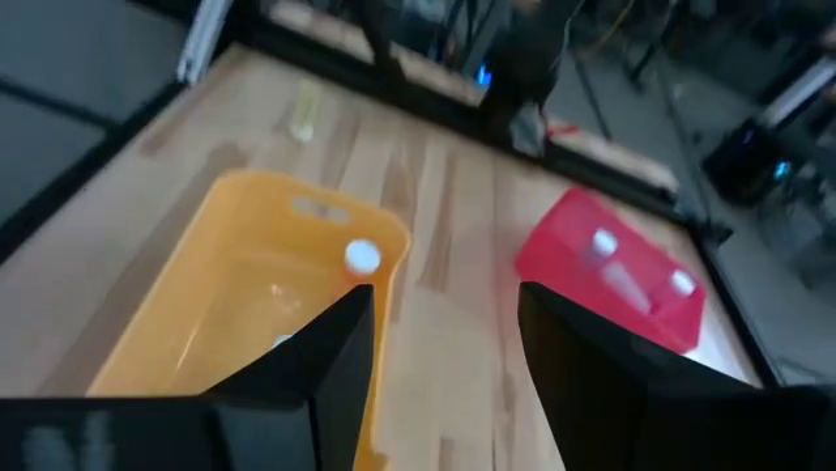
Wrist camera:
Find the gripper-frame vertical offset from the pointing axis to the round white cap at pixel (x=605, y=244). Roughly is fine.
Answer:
5 inches down
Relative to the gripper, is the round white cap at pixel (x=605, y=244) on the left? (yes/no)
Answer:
no
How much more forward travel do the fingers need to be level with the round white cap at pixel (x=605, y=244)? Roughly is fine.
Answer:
approximately 13 inches
